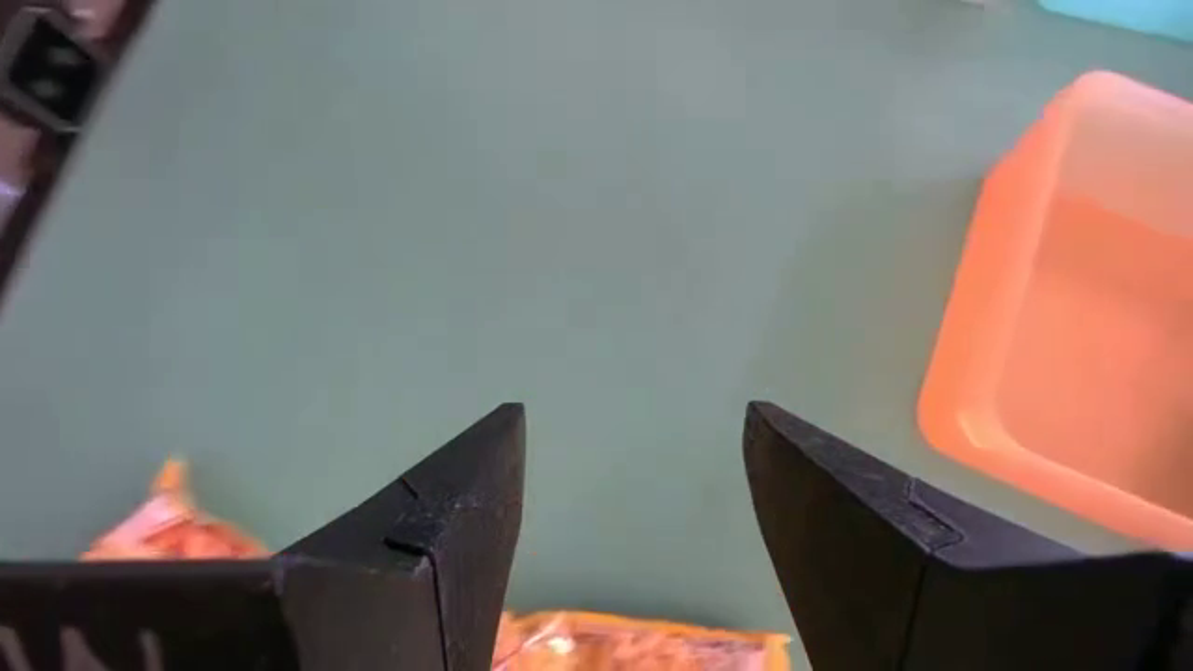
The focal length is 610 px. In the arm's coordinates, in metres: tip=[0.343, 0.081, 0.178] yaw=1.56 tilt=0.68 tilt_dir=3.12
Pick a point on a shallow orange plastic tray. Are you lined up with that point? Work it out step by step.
Shallow orange plastic tray: pixel (1057, 384)
Going straight down, the gripper lands at: (611, 499)
Error right in the picture ≈ 0.228 m
Error up in the picture ≈ 0.057 m
Picture right, in the arm's axes = (cos(yaw), sin(yaw)) = (cos(1.56), sin(1.56)) = (0.011, 1.000)
Picture up, in the arm's axes = (-sin(yaw), cos(yaw)) = (-1.000, 0.011)
Move = error right × picture right + error up × picture up = 0.228 × (0.011, 1.000) + 0.057 × (-1.000, 0.011) = (-0.054, 0.229) m
Goal = tip + move = (0.343, 0.081) + (-0.054, 0.229) = (0.289, 0.310) m
Length of the move = √((-0.054)² + 0.229²) = 0.235 m
Lined up (within 0.02 m)? 0.235 ≥ 0.02, so no
